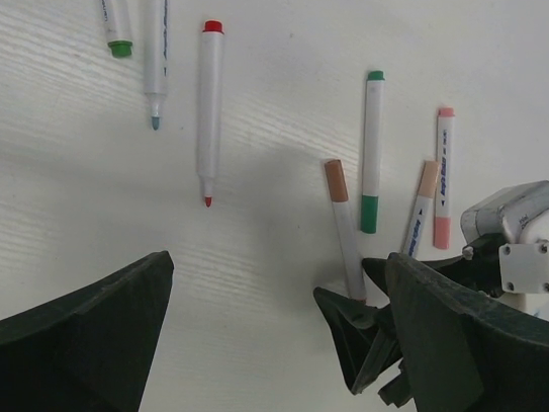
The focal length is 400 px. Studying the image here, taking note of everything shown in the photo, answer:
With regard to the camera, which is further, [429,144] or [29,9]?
[429,144]

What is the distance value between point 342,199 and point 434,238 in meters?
0.111

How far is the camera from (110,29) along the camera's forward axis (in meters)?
0.217

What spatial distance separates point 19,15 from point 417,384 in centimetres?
24.6

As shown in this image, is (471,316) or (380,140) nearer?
(471,316)

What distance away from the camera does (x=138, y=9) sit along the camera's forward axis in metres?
0.225

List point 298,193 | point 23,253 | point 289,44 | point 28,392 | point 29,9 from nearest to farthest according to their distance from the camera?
point 28,392
point 29,9
point 23,253
point 289,44
point 298,193

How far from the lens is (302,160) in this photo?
282 millimetres

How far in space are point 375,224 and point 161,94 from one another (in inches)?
7.21

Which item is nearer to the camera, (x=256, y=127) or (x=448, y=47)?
(x=256, y=127)

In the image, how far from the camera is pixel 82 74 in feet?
0.730

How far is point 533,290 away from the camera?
151 millimetres

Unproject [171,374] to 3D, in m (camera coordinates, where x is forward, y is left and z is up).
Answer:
(0.278, 0.072, -0.118)

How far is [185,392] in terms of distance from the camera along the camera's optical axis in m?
0.285

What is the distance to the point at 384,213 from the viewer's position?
1.048 ft

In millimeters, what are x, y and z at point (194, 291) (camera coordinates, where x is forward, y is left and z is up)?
(272, 54, -58)

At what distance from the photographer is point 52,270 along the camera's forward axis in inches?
9.30

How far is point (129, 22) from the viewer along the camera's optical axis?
0.224 metres

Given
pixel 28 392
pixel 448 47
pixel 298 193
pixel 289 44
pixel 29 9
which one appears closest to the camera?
pixel 28 392

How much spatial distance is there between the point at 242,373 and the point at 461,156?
10.14 inches

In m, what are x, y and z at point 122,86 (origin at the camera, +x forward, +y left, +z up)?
(0.231, 0.086, 0.068)

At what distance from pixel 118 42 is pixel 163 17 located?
0.029 meters

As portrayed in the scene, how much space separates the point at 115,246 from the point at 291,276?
0.411 ft
